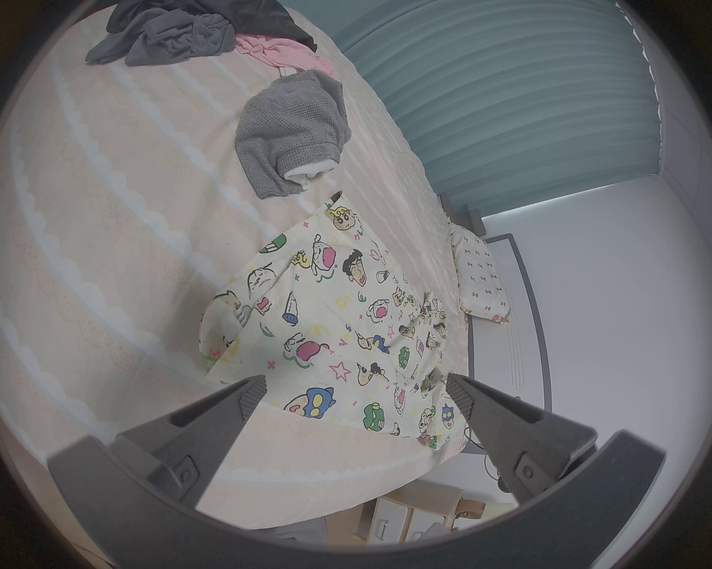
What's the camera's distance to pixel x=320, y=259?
23.7 centimetres

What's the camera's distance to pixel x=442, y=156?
119.8 centimetres

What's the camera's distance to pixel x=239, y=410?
6.2 centimetres

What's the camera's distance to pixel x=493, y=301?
96.5 centimetres

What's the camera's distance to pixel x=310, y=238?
23.8 centimetres

